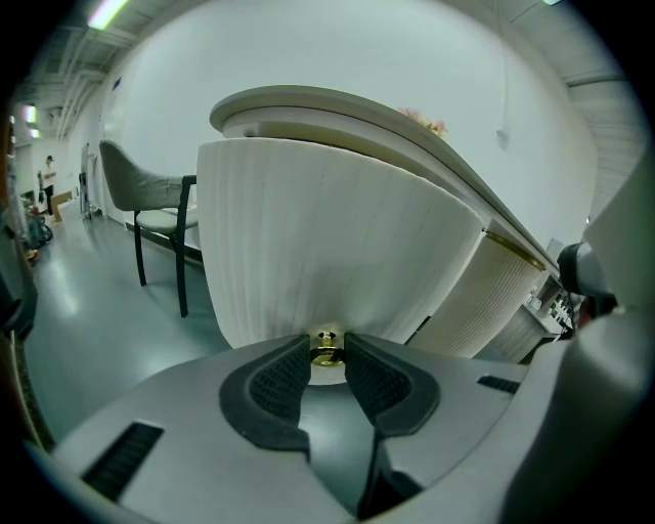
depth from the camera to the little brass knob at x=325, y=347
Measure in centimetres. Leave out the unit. 9.6
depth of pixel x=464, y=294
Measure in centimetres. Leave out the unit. 52.8
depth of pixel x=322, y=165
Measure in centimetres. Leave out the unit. 6.7
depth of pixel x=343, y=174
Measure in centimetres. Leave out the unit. 6.8
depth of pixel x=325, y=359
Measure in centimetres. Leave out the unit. 9.5
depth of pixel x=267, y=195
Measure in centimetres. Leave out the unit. 7.7
